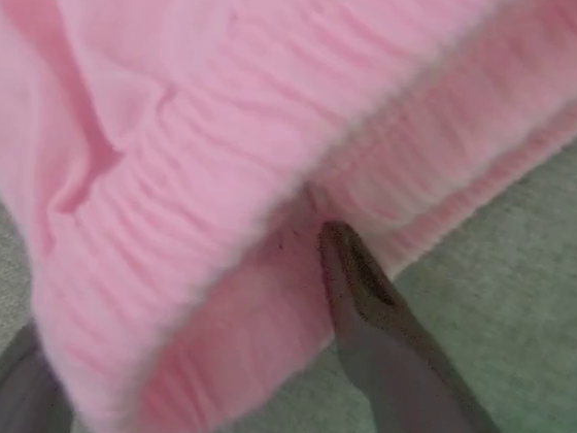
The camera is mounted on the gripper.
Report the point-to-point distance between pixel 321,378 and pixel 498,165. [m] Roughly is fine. Approximately 0.05 meters.
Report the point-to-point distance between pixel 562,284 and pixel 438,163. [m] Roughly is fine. Approximately 0.03 meters.
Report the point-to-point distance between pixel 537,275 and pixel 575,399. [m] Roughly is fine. Approximately 0.02 meters.
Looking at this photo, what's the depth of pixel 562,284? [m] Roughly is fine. The depth is 0.09 meters.
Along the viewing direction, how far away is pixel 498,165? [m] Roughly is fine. Somewhere near 0.09 meters.
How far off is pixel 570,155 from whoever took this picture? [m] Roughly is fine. Depth: 0.09 meters.
